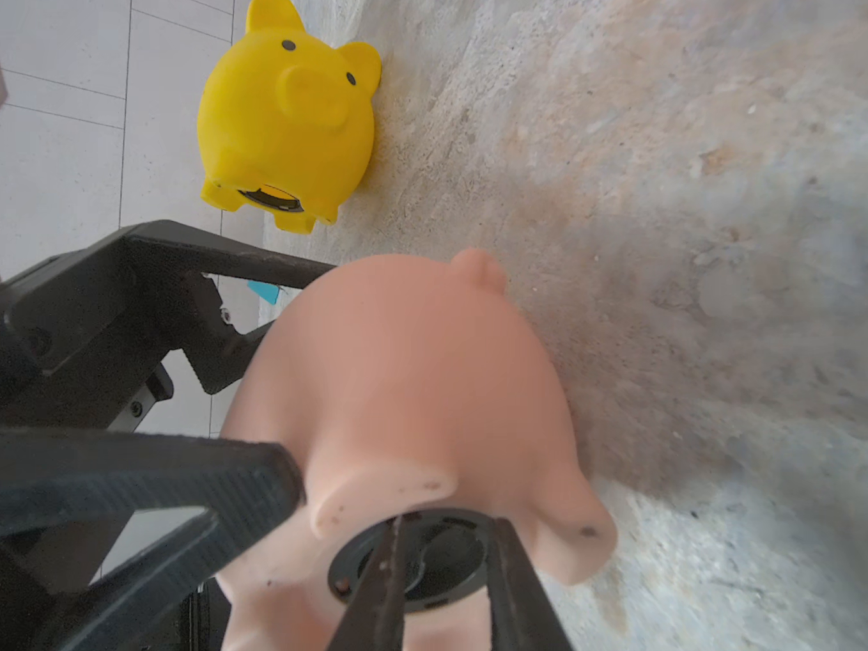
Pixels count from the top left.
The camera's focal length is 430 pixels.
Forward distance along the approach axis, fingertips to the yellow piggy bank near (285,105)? 7.4 in in the pointing direction.
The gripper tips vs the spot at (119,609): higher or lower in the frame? In the frame, the gripper tips appear higher than the spot at (119,609).
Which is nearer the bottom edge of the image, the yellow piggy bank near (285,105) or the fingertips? The fingertips are nearer the bottom of the image than the yellow piggy bank near (285,105).
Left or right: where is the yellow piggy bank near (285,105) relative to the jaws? Left for the yellow piggy bank near (285,105).
